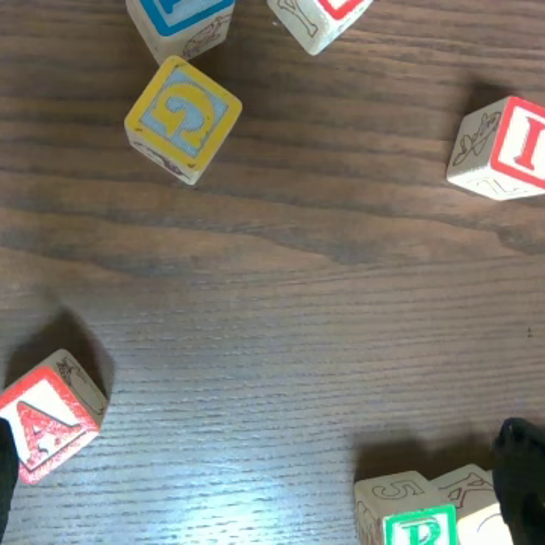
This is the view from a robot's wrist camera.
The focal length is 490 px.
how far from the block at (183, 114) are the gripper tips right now 4.5 in
